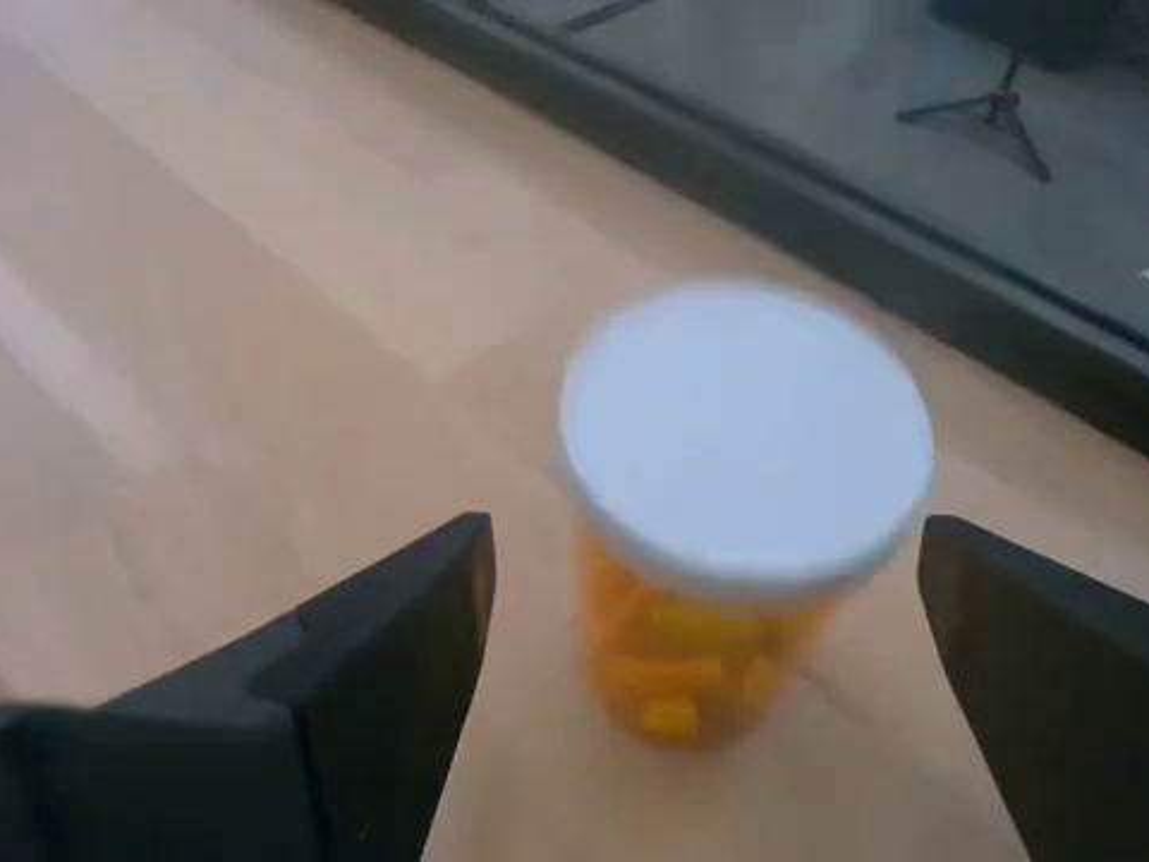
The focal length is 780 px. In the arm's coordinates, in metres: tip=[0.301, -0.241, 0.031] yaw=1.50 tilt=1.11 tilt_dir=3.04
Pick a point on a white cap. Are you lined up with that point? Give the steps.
White cap: at (748, 427)
Spot straight below the gripper: (716, 559)
Gap right in the image: about 0.000 m
Gap up in the image: about 0.000 m
Image right, in the arm's axes = (cos(yaw), sin(yaw)) = (cos(1.50), sin(1.50)) = (0.071, 0.997)
Image up, in the arm's axes = (-sin(yaw), cos(yaw)) = (-0.997, 0.071)
Move = gap right * image right + gap up * image up = 0.000 * (0.071, 0.997) + 0.000 * (-0.997, 0.071) = (0.000, 0.000) m
Goal = tip + move = (0.301, -0.241) + (0.000, 0.000) = (0.301, -0.241) m
Length of the move = sqrt(0.000^2 + 0.000^2) = 0.000 m
Lined up (within 0.02 m)? 0.000 < 0.02, so yes
